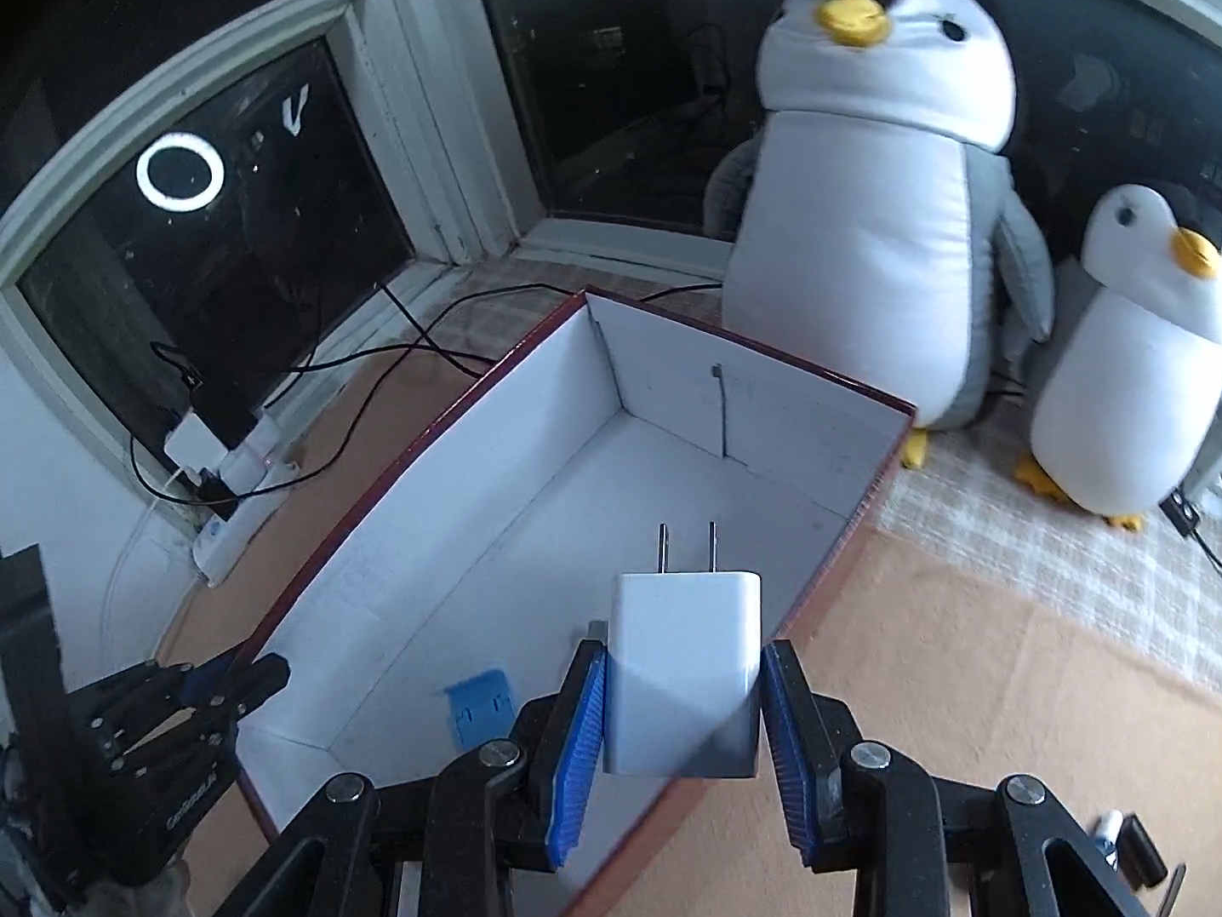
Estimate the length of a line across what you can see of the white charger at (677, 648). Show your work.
True size ~ 3.3 cm
Opposite edges: (608, 647), (760, 651)
Size in the image = sqrt((760 - 608)**2 + (651 - 647)**2) = 152 px
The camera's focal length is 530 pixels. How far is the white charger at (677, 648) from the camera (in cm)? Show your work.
Depth = focal length * true size / size in the image = 530 * 3.3 / 152 = 11.5 cm
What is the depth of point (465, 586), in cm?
29.7
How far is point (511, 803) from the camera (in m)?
0.069
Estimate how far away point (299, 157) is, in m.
0.310
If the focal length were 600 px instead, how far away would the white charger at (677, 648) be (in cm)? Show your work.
Depth = focal length * true size / size in the image = 600 * 3.3 / 152 = 13.0 cm
